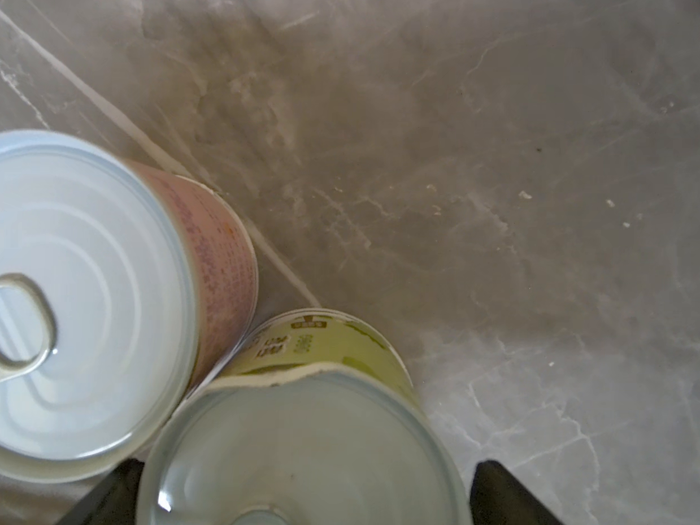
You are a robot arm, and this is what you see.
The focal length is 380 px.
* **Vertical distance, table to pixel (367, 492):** 6.5cm
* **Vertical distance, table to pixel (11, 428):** 6.0cm
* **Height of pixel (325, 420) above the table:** 6.5cm
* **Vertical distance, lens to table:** 14.5cm
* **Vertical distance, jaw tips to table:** 5.4cm
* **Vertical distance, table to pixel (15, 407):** 6.0cm
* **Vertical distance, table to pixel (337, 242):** 0.0cm
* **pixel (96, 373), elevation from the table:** 6.1cm
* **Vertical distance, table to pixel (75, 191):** 6.2cm
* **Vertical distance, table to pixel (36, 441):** 6.0cm
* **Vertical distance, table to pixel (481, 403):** 0.0cm
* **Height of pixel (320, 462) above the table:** 6.5cm
